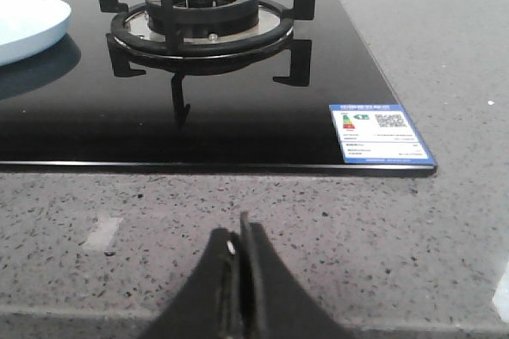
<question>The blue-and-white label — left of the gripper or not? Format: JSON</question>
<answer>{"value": false}</answer>
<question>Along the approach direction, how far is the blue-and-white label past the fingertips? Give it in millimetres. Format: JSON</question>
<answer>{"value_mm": 137}</answer>
